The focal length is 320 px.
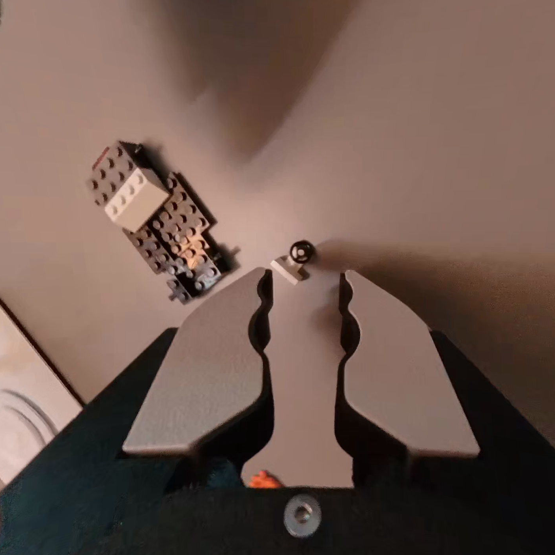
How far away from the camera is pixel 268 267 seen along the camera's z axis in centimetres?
16.7

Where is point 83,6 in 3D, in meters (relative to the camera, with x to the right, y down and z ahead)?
(-0.091, -0.129, 0.171)

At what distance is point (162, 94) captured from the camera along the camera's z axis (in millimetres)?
166

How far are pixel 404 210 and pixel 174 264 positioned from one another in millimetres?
124

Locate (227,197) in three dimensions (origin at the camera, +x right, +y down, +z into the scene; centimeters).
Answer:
(-2.4, -4.0, 16.6)

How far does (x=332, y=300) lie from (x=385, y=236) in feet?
0.13

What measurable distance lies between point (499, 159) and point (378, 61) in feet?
0.20

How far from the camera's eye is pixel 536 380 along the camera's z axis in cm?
12.9

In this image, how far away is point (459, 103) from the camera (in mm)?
119

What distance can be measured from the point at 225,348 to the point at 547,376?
0.465 feet

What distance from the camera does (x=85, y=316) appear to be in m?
0.23

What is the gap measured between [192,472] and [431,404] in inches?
2.07

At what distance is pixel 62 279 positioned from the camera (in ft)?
0.74

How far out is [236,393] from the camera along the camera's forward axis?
2.87 inches

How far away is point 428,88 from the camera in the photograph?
0.12m

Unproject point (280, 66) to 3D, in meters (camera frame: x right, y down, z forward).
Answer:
(0.003, -0.089, 0.142)

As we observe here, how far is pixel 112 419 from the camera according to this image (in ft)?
0.23

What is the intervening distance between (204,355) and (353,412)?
0.132 feet
